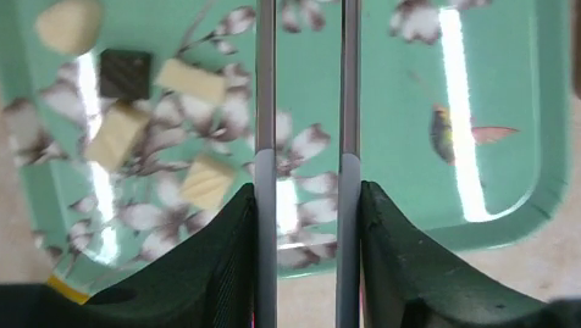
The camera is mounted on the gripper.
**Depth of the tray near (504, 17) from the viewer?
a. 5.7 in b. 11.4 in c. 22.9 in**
b

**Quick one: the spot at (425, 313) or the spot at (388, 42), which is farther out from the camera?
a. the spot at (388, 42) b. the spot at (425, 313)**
a

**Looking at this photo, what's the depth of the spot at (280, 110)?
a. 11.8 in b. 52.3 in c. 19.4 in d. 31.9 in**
a

